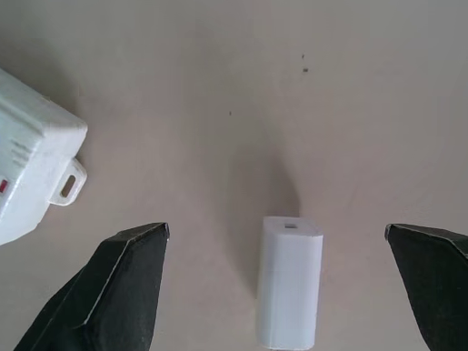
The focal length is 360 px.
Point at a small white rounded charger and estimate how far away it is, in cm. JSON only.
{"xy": [289, 281], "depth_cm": 13.7}
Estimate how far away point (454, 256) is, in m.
0.074
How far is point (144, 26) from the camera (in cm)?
14.1
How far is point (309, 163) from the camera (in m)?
0.153
